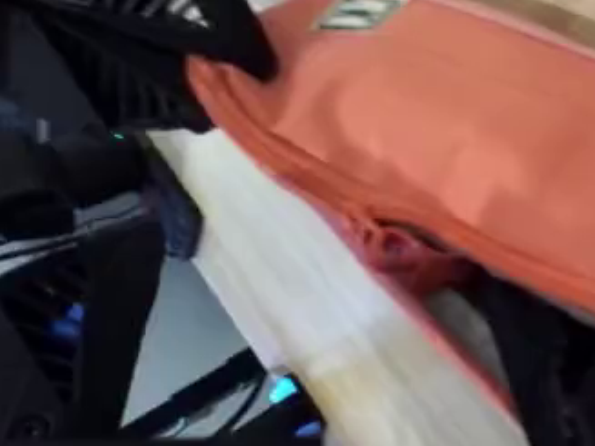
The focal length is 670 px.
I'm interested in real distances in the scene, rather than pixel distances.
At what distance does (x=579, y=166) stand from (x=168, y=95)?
0.483ft

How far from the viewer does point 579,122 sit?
16.4 centimetres

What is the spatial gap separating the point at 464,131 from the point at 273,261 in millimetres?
285

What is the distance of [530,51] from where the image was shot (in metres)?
0.189

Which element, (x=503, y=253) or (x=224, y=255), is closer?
(x=503, y=253)

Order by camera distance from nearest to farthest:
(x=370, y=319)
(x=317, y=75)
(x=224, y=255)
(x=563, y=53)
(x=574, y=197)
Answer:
(x=574, y=197)
(x=563, y=53)
(x=317, y=75)
(x=370, y=319)
(x=224, y=255)

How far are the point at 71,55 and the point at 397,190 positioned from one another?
134 millimetres

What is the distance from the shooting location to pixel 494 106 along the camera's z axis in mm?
177

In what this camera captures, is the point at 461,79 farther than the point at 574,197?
Yes

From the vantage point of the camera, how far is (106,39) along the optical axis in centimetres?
23.7

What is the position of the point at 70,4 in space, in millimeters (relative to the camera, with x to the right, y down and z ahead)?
(-79, -76, 229)

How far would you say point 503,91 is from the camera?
17.9 cm

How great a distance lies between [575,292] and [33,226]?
43.6 centimetres

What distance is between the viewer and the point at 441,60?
0.645 feet

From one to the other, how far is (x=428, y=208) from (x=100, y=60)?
13.8cm

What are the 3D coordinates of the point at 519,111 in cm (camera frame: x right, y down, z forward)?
(5.8, -2.9, 17.2)

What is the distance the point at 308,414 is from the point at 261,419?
34 millimetres

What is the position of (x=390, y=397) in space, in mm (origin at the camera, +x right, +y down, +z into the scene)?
(55, 103, 398)

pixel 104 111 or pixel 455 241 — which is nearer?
pixel 455 241

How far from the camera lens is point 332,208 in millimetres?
201

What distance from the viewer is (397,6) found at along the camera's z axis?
0.225 meters

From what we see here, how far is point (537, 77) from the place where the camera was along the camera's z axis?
180 mm

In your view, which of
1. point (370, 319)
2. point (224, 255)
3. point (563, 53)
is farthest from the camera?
point (224, 255)
